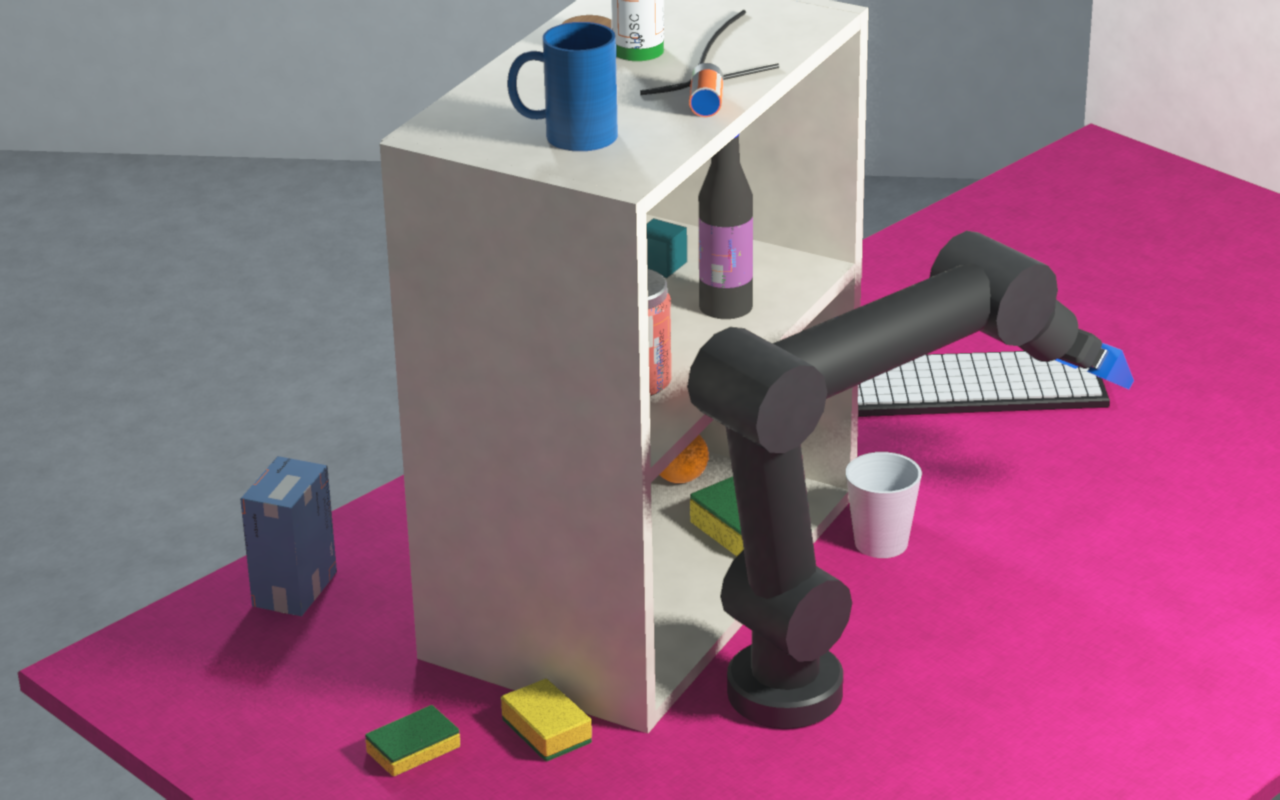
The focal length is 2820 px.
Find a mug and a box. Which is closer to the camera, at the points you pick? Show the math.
Mug: at (574, 86), depth ≈ 275.7 cm
Box: at (289, 535), depth ≈ 316.2 cm
Comparison: 275.7 < 316.2
Closer: mug
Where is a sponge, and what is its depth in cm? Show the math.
Pixel: (546, 719)
Opposite edges: (526, 741), (567, 698)
Apparent size = √((567 − 526)² + (741 − 698)²) = 59 px
Physical size ≈ 6.6 cm
Distance from the camera = focal length × physical size ÷ apparent size = 2820 × 6.6 ÷ 59 = 315.5 cm
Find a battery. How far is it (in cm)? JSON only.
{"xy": [706, 90], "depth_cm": 284.0}
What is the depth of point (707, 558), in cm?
327.3
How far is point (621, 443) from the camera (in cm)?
284.6
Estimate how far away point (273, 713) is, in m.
3.06
